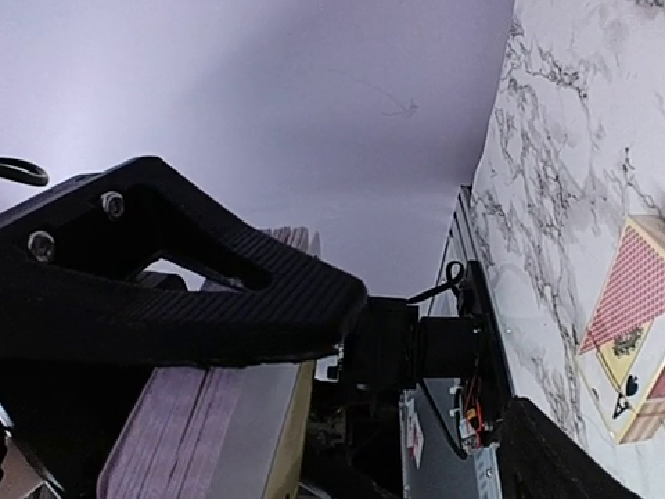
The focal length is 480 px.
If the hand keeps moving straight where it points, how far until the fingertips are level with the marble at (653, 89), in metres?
0.148
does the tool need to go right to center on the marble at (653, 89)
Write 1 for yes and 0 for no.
1
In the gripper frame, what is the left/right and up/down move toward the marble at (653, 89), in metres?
0.156 to the right and 0.043 up
